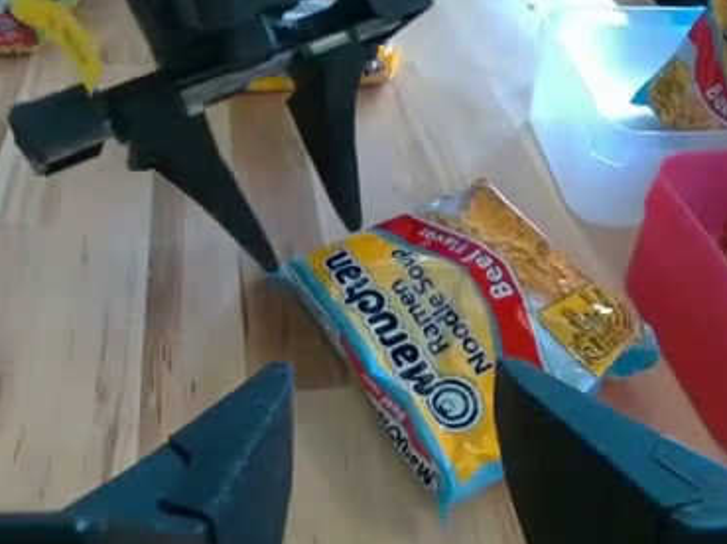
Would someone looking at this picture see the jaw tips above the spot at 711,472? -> Yes.
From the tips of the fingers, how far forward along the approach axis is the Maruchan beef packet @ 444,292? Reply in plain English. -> Estimated 15.1 cm.
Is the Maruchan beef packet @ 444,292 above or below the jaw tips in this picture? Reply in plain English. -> The Maruchan beef packet @ 444,292 appears above the jaw tips in the picture.
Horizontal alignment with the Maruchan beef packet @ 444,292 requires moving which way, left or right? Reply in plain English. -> It's right for the Maruchan beef packet @ 444,292.
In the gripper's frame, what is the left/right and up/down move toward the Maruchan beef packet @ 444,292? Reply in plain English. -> It's 3.2 cm to the right and 4.5 cm down.
